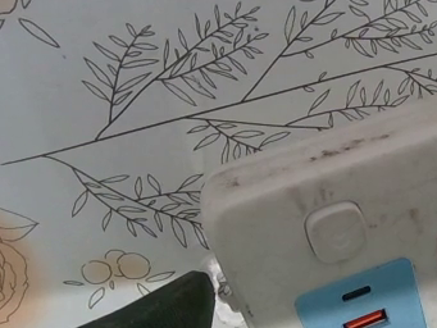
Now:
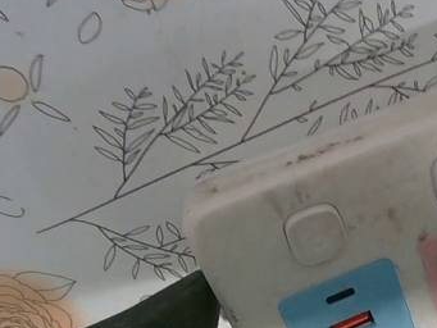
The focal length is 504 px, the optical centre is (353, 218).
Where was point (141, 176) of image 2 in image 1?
[128, 120]
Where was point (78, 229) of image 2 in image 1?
[49, 168]
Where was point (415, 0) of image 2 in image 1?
out of view
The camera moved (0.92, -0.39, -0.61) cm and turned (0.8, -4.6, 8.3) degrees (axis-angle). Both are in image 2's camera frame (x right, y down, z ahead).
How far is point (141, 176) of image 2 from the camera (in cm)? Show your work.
In image 1: (128, 120)
Lens distortion: small
With the camera's turn undone = (128, 120) rotated by (-0.8, 4.6, -8.3) degrees = (165, 160)
Shift in x = 165 - 141 = 24 px
Pixels from centre = 165 - 353 = -188 px
Depth = (focal length · move right - pixels from centre · move ahead) / shift = (504 · 0.92 - (-188) · (-0.61)) / 24 = (463.68 - 114.68) / 24 = 349 / 24 = 14.5 cm
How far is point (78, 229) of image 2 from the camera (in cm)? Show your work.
In image 1: (49, 168)
Lens distortion: small
With the camera's turn undone = (49, 168) rotated by (-0.8, 4.6, -8.3) degrees = (99, 217)
Shift in x = 99 - 78 = 21 px
Pixels from centre = 99 - 353 = -254 px
Depth = (focal length · move right - pixels from centre · move ahead) / shift = (504 · 0.92 - (-254) · (-0.61)) / 21 = (463.68 - 154.94) / 21 = 308.74 / 21 = 14.7 cm
